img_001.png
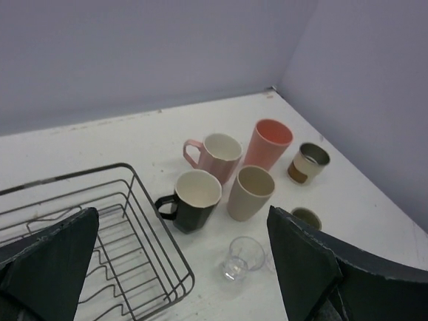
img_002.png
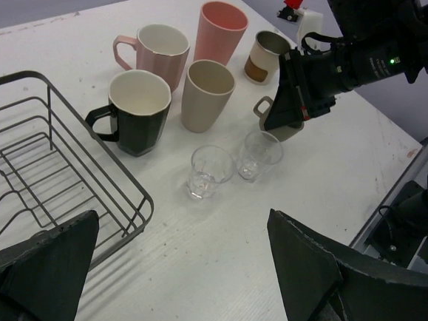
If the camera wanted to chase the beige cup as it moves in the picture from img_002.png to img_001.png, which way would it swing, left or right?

Right

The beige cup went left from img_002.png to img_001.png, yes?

No

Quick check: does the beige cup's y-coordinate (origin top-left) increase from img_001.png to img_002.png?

No

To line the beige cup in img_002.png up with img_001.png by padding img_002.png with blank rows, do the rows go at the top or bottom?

Top

